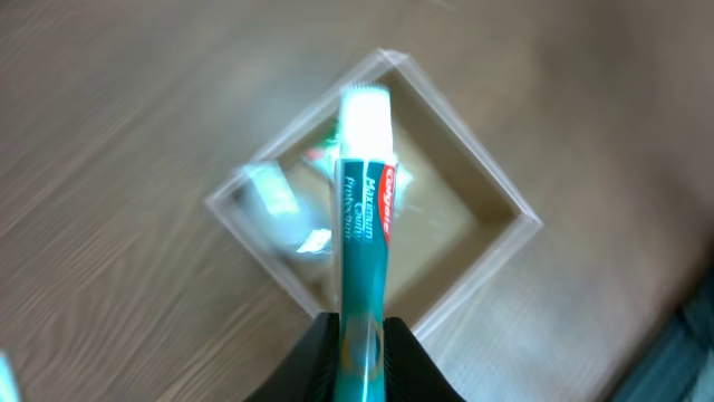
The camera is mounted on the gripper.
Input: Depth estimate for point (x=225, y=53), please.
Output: It's roughly 37.4 cm from the lens.
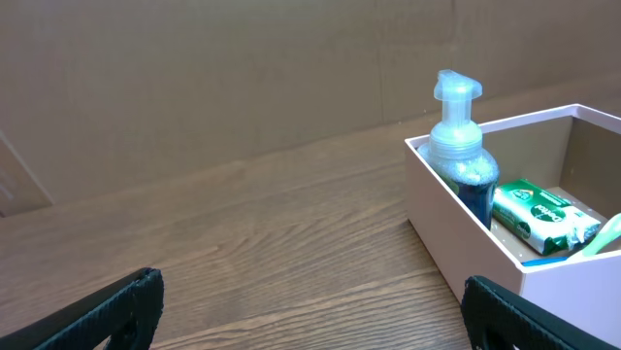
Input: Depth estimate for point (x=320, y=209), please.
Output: It's roughly 42.3 cm from the lens.
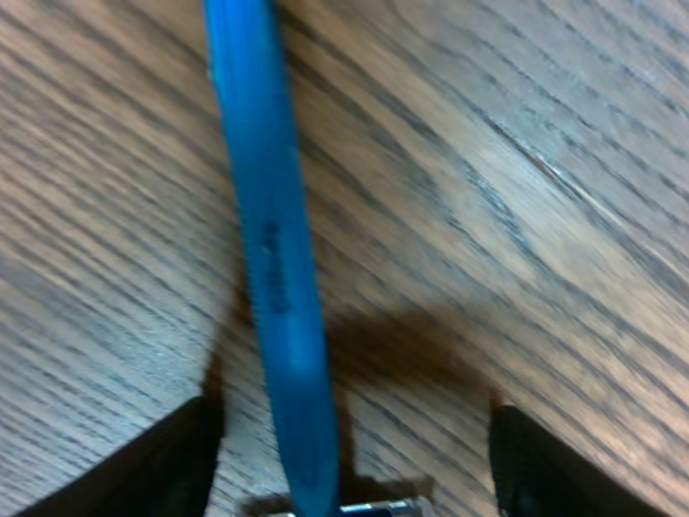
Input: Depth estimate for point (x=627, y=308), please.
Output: It's roughly 9.0 cm from the lens.
